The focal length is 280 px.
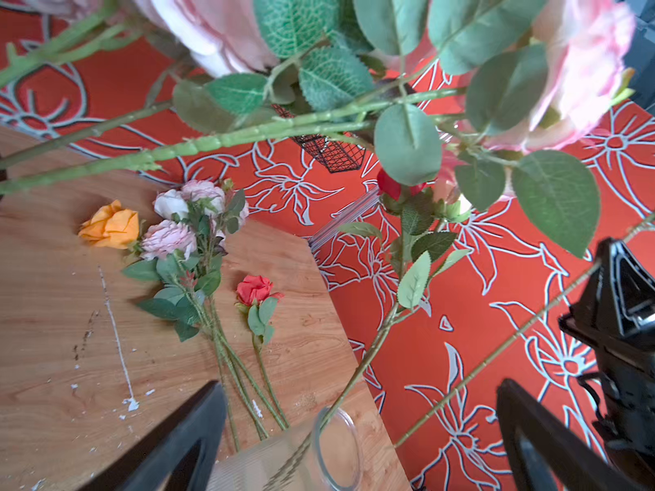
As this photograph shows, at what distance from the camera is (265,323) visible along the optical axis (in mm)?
550

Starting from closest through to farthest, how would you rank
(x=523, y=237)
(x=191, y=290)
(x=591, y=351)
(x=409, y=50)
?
(x=409, y=50)
(x=191, y=290)
(x=591, y=351)
(x=523, y=237)

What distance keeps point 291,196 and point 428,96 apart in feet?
2.220

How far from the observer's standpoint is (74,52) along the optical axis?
0.138 m

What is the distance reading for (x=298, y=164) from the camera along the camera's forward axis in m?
0.701

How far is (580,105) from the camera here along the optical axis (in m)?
0.106

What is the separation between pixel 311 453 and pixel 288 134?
25.3 cm

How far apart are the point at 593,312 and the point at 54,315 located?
0.557 meters

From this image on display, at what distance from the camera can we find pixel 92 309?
36.7cm

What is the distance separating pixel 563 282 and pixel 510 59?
71.9 cm

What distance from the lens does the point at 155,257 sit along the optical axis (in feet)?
1.457

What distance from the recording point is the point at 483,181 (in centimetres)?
14.7

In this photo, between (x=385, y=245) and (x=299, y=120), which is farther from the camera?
(x=385, y=245)

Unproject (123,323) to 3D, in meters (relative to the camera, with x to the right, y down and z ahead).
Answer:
(-0.254, 0.091, 0.384)

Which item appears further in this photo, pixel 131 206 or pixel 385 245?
pixel 385 245

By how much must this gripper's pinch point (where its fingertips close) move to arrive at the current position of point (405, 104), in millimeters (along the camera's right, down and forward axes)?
(26, -109, 27)

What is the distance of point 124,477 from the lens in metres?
0.064

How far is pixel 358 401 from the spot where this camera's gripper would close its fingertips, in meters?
0.659

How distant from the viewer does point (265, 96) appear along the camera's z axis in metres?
0.125

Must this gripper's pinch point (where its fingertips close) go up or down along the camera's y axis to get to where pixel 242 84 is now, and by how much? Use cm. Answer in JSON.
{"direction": "up", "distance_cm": 10.6}

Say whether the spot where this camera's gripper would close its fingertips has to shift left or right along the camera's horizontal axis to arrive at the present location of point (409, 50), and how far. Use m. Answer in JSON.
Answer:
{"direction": "right", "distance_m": 0.024}

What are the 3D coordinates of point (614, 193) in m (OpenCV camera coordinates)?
(0.675, -0.114, 0.568)

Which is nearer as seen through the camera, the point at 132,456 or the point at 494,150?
the point at 132,456

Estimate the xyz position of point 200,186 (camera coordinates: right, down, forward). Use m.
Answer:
(-0.227, -0.102, 0.531)

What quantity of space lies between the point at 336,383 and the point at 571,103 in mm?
653

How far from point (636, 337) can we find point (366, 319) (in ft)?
2.239

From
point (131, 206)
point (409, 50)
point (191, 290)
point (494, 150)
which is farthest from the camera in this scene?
point (131, 206)
